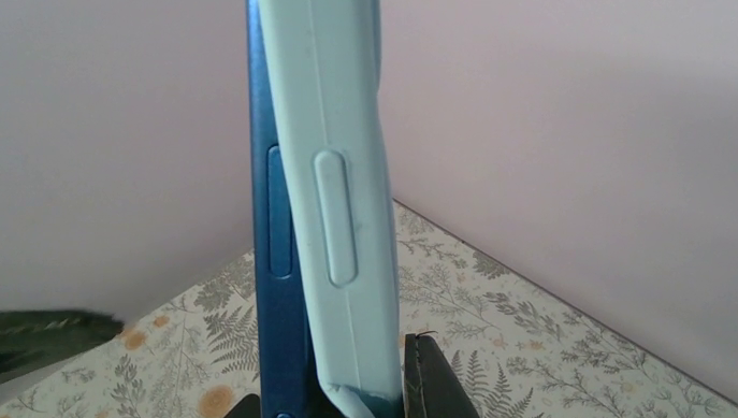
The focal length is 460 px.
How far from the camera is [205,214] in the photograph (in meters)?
0.725

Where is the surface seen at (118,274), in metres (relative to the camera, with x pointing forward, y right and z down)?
(0.679, -0.365, 0.095)

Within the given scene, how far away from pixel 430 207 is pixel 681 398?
38.2 centimetres

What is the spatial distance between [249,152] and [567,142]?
0.479m

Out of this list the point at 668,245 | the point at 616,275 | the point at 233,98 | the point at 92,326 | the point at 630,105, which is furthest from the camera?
the point at 233,98

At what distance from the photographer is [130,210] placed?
2.138ft

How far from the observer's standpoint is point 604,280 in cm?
49.3

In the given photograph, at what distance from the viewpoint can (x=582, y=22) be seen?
363 mm

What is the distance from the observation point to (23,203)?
22.35 inches

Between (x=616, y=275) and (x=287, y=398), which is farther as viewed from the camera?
(x=616, y=275)

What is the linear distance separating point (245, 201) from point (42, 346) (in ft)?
2.144

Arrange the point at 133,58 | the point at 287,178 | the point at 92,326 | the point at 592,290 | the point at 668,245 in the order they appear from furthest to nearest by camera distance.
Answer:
the point at 133,58 → the point at 592,290 → the point at 668,245 → the point at 92,326 → the point at 287,178

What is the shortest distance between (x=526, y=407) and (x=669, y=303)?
173 millimetres

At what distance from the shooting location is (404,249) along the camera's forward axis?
67.2cm

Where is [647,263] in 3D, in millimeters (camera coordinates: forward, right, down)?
(434, 267, 52)

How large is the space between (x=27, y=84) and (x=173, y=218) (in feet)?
0.826

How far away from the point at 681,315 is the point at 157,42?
665 millimetres

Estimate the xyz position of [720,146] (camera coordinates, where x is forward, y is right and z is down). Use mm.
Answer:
(328, 258, -46)

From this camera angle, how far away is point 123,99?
587 millimetres

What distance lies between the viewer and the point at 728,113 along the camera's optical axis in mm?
313

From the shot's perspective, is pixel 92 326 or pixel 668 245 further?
pixel 668 245

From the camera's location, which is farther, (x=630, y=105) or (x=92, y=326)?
(x=630, y=105)

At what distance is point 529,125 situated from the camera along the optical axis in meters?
0.464
